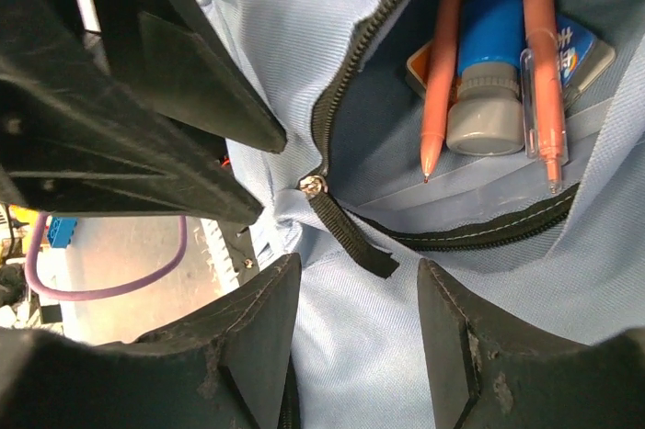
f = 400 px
If I flick the orange pen at (446, 28) sideways toward whichever left-or-right border of the image is farthest, does it go right or left? -> left
Suppose two copies of the orange pen at (446, 28) slid sideways at the same speed in opposite directions. Which way, right or left, is the one that exits the photo last going? -> left
